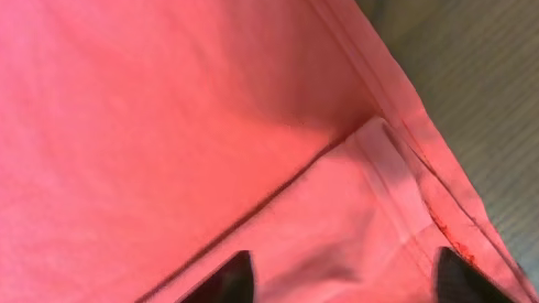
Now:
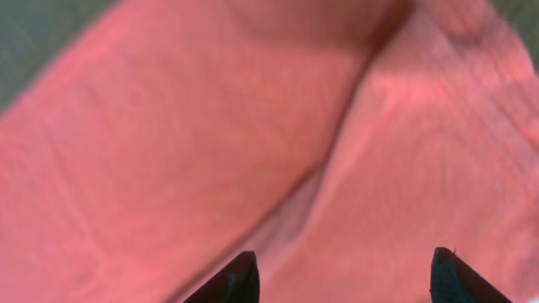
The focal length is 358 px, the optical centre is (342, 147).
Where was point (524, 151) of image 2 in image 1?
out of view
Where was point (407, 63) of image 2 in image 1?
hidden
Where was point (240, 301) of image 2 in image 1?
on the gripper
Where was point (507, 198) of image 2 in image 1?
out of view
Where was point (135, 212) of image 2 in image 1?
out of view
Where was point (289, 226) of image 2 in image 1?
out of view
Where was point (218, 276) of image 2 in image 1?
on the gripper
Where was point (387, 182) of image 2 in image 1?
out of view
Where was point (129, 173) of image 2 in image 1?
out of view
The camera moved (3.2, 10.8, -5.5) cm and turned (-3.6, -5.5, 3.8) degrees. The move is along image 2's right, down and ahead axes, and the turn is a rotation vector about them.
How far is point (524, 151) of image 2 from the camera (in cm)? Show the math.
In image 1: out of view, so can't triangulate
Depth by eye ≈ 21.7 cm
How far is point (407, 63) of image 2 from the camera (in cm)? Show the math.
In image 1: hidden, so can't triangulate
Depth by eye ≈ 22.5 cm
